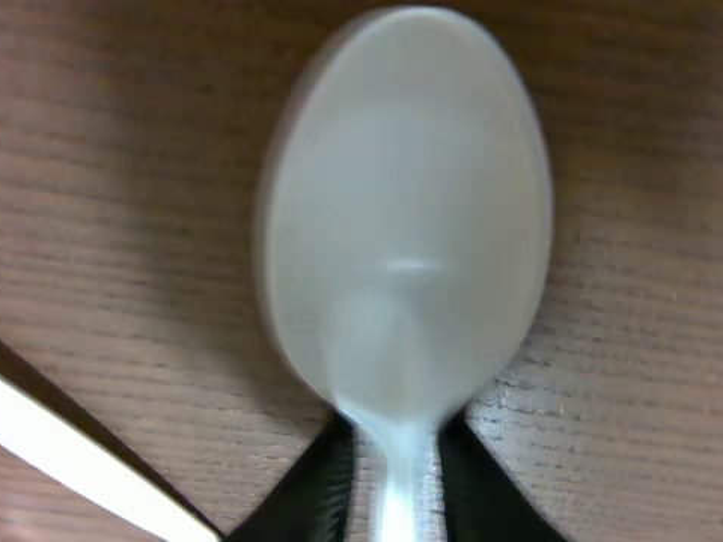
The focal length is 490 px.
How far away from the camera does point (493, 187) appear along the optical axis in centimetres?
6.7

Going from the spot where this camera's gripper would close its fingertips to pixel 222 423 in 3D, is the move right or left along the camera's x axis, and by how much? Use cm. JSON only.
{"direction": "left", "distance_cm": 3.1}

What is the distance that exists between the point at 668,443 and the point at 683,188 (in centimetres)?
5.5

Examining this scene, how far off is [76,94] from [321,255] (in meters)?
0.039

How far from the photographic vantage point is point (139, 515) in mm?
107

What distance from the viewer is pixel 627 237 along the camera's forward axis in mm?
74

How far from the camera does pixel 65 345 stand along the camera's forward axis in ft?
0.289

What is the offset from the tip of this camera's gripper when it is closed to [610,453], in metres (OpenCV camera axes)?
(0.046, 0.004, 0.001)

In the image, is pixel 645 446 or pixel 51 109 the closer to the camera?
pixel 51 109

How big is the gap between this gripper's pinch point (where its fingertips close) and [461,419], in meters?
0.016

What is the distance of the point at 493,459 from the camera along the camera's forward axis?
7.3 centimetres

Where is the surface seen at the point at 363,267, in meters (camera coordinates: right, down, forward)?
(0.000, -0.001, 0.074)

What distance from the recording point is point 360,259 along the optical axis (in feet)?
0.240

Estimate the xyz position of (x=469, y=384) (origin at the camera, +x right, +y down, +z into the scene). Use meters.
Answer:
(0.019, 0.020, 0.084)

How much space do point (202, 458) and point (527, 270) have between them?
0.074 m

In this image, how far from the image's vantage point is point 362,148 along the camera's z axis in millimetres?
66

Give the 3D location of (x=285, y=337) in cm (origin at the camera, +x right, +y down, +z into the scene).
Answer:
(-1.2, 1.1, 8.1)

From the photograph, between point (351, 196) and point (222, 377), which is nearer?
point (351, 196)

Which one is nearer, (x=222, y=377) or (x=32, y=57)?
(x=32, y=57)

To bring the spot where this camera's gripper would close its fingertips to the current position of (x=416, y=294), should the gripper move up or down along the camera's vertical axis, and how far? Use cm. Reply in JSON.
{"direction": "up", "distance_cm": 3.0}

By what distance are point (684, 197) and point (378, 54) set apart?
5.0 cm

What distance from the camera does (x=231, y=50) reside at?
0.064 meters

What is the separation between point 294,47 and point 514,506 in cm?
6.4

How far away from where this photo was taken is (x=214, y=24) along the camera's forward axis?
0.063 metres

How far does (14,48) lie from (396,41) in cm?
4.9
